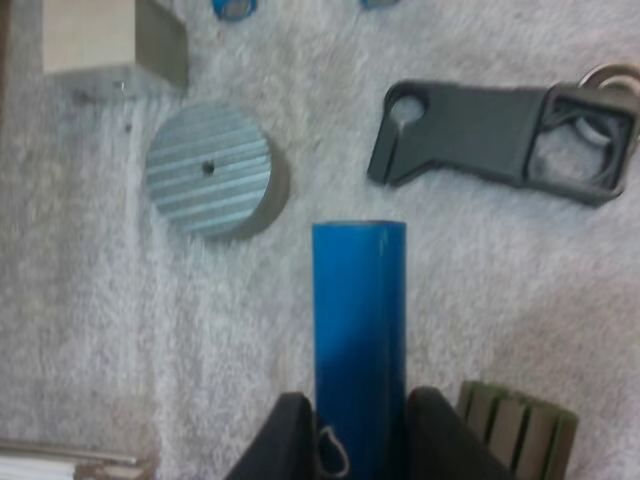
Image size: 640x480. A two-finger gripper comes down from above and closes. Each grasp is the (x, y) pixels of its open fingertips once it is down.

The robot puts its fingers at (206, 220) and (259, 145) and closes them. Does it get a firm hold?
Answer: No

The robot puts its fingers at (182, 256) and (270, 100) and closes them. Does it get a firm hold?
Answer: Yes

